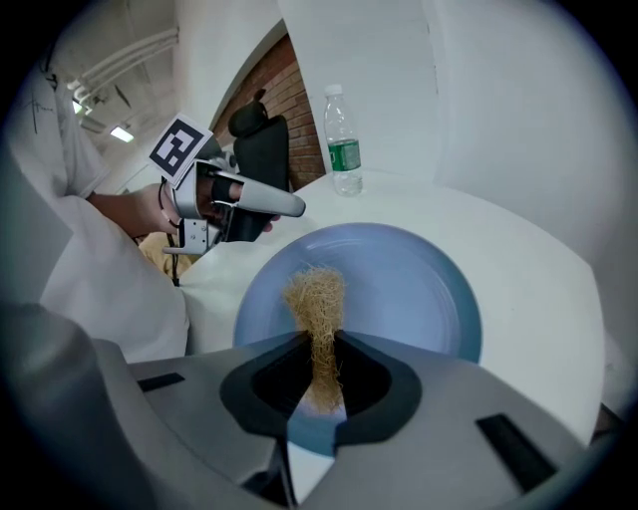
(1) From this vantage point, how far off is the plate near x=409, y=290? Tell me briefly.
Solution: Roughly 6.2 in.
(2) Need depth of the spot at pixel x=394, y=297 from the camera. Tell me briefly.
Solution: Roughly 6.3 in from the viewpoint.
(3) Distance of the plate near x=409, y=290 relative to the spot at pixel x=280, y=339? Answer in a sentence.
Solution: I'd say 5.7 in.
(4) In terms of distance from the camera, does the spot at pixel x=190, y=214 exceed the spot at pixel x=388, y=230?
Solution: No
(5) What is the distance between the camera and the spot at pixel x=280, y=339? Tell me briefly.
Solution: Looks like 3.6 in.
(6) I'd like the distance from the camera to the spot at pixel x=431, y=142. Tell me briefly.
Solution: Around 9.9 in.
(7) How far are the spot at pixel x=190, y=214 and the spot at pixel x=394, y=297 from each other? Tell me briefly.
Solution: ~9.1 in
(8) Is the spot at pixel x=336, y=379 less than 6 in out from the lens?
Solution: Yes
